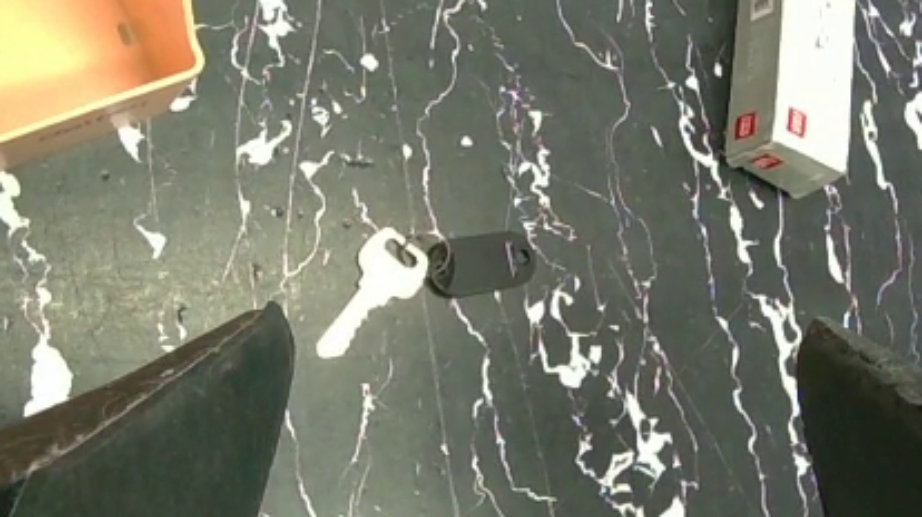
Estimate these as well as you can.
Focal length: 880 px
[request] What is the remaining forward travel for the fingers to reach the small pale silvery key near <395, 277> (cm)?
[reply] 10.7 centimeters or so.
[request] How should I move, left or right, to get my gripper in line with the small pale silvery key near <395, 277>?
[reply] Left for the small pale silvery key near <395, 277>.
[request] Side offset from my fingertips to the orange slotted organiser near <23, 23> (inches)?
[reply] Roughly 6.3 inches to the left.
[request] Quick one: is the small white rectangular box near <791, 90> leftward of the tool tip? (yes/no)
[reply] No.
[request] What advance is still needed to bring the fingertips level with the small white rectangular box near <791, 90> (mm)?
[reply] 232 millimeters more.
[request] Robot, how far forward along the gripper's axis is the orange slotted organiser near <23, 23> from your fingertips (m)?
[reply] Something like 0.132 meters.
